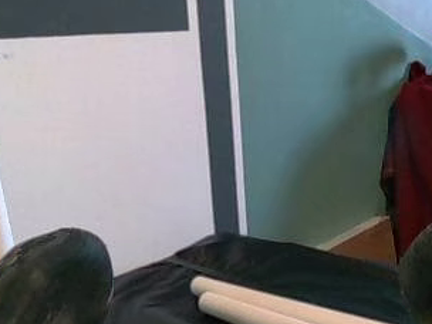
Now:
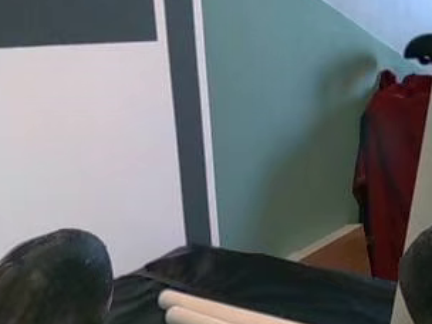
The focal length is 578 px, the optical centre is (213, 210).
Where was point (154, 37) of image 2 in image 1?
[185, 27]
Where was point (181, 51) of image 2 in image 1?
[212, 41]
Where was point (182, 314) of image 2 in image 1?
[215, 300]
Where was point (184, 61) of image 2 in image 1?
[215, 51]
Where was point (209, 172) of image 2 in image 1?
[239, 162]
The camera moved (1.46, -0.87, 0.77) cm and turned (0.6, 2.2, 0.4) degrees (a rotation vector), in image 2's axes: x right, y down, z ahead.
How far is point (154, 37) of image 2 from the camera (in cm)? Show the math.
In image 1: (185, 27)
Lens distortion: small
Corrected for the turn = (185, 27) rotated by (-0.6, -2.2, -0.4) degrees = (162, 33)
Shift in x = 162 − 154 = 8 px, too small to triangulate
Estimated depth ≈ 96.6 cm
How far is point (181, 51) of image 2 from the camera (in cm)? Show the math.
In image 1: (212, 41)
Lens distortion: small
Corrected for the turn = (212, 41) rotated by (-0.6, -2.2, -0.4) degrees = (189, 48)
Shift in x = 189 − 181 = 8 px, too small to triangulate
Estimated depth ≈ 101.7 cm
